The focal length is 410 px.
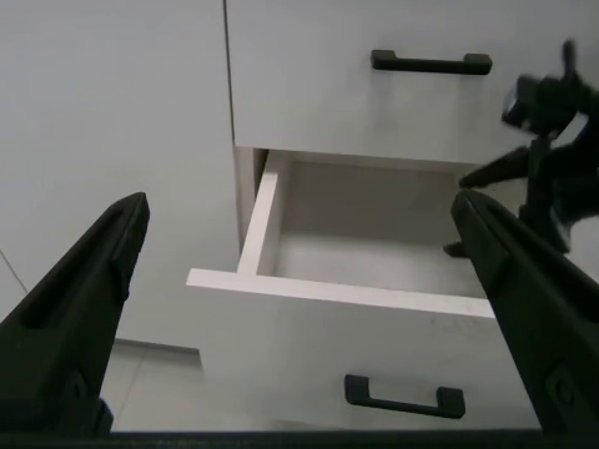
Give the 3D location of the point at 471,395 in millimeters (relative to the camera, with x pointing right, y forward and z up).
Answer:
(151, 367, -152)

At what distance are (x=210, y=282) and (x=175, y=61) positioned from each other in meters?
0.218

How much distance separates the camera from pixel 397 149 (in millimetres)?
428

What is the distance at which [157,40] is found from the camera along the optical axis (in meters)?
0.370

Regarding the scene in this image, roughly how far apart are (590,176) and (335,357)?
0.798 ft

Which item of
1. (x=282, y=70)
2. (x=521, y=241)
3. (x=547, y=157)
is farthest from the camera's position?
(x=282, y=70)

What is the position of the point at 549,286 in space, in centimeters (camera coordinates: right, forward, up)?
(5.4, 9.1, -1.3)

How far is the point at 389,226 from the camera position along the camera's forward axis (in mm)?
599

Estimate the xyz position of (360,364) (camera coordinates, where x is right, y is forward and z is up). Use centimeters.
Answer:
(5.1, 35.1, -12.1)

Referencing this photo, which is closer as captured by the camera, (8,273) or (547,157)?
(547,157)

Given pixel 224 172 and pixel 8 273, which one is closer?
pixel 224 172

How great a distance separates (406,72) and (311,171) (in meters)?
0.298

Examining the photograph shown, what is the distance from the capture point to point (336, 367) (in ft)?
1.177

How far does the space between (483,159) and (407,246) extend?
178 millimetres

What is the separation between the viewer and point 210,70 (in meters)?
0.385

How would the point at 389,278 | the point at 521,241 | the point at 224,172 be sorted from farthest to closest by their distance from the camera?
the point at 389,278
the point at 224,172
the point at 521,241

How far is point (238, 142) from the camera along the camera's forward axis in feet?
1.416

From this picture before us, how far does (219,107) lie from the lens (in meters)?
0.408

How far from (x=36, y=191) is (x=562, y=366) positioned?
56.3 centimetres

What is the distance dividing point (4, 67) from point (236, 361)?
1.220 feet

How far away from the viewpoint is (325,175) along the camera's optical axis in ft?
2.161

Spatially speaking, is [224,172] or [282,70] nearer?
[282,70]

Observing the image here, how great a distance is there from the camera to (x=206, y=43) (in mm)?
369
